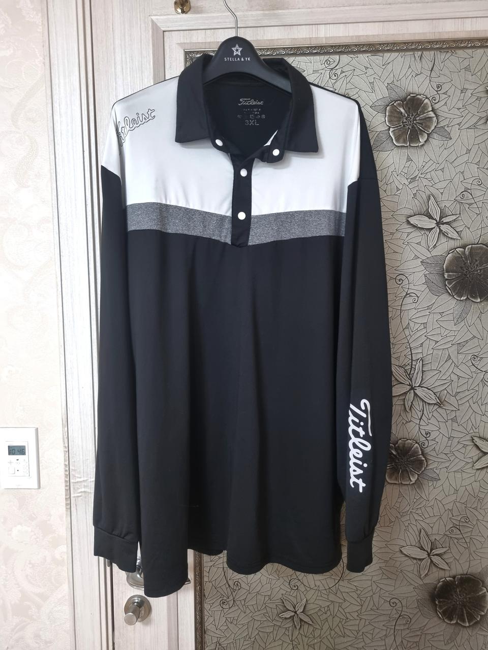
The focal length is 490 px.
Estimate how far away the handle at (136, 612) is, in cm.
92.0
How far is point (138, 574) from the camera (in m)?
0.87
